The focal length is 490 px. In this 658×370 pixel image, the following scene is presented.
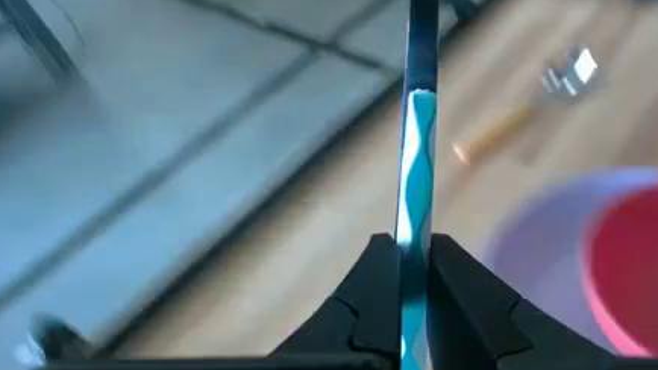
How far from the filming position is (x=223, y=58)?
2489mm

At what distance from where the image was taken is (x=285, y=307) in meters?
0.437

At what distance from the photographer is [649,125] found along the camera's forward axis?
456 mm

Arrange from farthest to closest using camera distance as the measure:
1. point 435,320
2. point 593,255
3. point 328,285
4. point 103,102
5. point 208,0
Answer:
point 208,0 → point 103,102 → point 328,285 → point 593,255 → point 435,320

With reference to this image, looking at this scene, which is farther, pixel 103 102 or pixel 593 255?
pixel 103 102

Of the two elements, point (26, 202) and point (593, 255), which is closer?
point (593, 255)

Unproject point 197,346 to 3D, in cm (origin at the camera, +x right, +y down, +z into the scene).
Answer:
(-11.1, 13.9, 43.6)

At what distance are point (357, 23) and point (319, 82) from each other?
46.9cm

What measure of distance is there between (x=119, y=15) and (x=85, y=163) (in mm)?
1329

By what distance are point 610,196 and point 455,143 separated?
16.7cm

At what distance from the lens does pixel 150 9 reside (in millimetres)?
3062

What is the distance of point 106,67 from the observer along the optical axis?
2.721 meters

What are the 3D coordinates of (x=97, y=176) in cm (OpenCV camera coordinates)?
(-94.6, -3.6, 211.8)

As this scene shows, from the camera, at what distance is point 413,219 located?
0.314 feet

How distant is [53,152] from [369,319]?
2.576 meters

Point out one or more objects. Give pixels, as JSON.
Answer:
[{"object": "silver fork", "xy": [416, 79]}]

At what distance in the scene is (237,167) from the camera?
1.914 meters

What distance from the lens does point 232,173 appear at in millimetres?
1899
